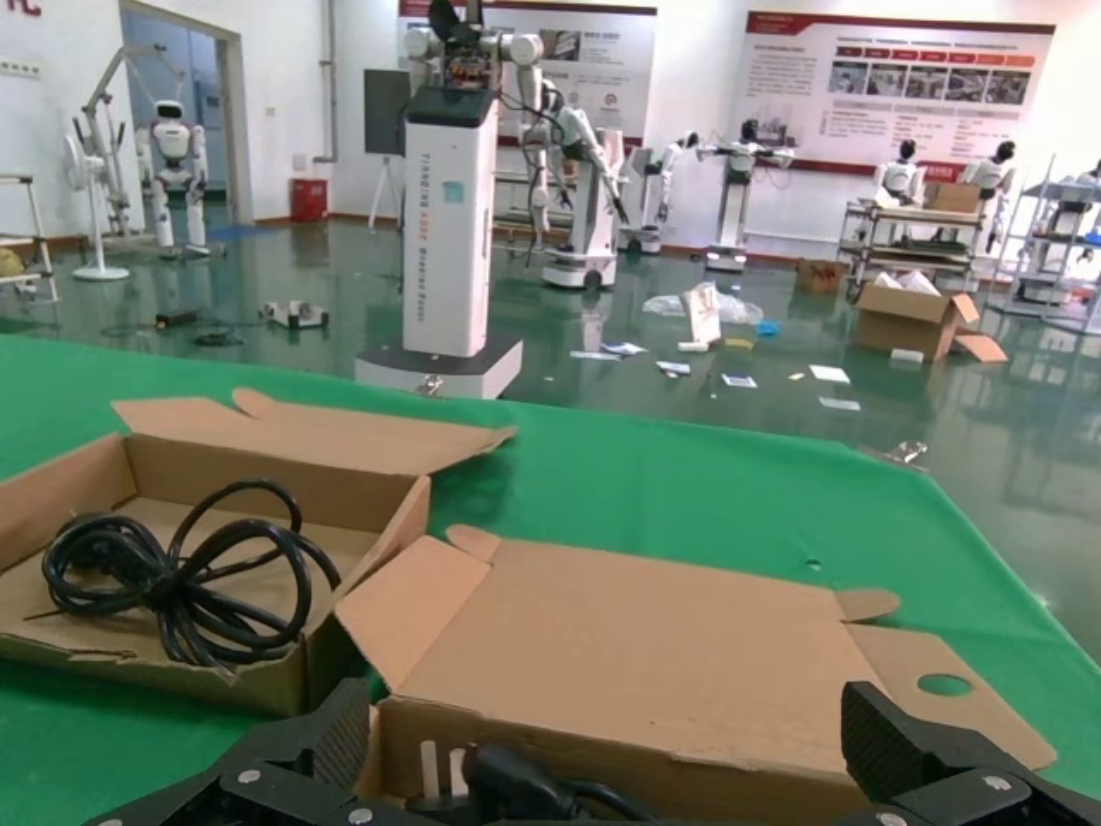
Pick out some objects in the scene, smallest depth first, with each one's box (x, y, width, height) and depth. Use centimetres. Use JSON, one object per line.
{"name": "open brown cardboard box", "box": [337, 527, 718, 299], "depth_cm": 32.0}
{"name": "coiled black cable", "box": [43, 478, 298, 191], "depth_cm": 42.4}
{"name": "open brown cardboard box", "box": [0, 391, 514, 323], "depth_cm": 49.5}
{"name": "white mobile robot", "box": [356, 0, 186, 398], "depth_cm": 262.5}
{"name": "open brown cardboard box", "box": [857, 284, 151, 79], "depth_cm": 435.8}
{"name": "white standing fan", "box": [64, 136, 65, 144], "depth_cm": 458.0}
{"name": "white humanoid robot", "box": [136, 100, 74, 156], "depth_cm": 487.7}
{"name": "clear plastic bag", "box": [642, 293, 122, 32], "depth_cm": 495.0}
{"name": "white humanoid robot", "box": [523, 81, 105, 208], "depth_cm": 512.9}
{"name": "white humanoid robot", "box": [958, 141, 57, 114], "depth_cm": 562.3}
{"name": "white humanoid robot", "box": [857, 139, 69, 104], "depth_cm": 599.2}
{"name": "red and white poster", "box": [731, 12, 324, 169], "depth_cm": 602.6}
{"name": "red and white poster", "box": [397, 0, 260, 143], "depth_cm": 621.9}
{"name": "red box", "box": [291, 179, 38, 43], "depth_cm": 642.9}
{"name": "white humanoid robot", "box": [697, 119, 98, 155], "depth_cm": 650.5}
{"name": "white humanoid robot", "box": [621, 133, 79, 122], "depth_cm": 660.4}

